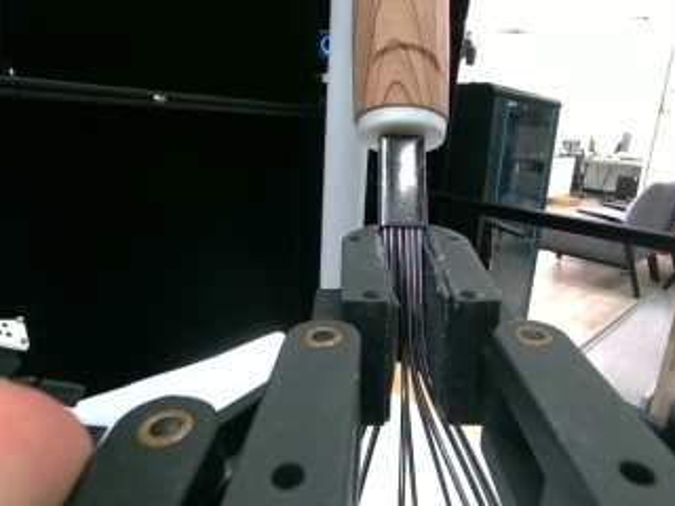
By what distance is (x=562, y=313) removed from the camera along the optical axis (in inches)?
103.04

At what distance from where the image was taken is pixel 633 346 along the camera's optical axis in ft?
7.168

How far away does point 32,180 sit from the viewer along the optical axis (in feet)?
3.600

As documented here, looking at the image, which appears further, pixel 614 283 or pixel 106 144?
pixel 614 283

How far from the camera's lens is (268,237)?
1.558m

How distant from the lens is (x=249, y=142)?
143.5cm

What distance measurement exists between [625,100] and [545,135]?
2.960m

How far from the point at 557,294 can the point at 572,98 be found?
2435 mm

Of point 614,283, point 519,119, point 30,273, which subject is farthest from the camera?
point 614,283

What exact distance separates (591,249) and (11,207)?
3.248 metres

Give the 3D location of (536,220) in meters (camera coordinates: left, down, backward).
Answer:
(-0.521, -0.086, -1.155)

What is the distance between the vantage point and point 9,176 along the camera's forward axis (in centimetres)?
106.7

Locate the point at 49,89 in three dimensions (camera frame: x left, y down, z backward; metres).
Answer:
(0.621, -0.355, -1.039)

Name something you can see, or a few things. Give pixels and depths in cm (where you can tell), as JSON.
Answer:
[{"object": "handle", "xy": [401, 53], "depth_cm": 11.5}, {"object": "white pole", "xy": [346, 135]}]

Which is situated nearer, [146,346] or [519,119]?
[146,346]

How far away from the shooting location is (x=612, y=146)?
165.41 inches

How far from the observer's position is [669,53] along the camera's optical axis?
3.771 meters

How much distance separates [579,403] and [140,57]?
131.9 cm
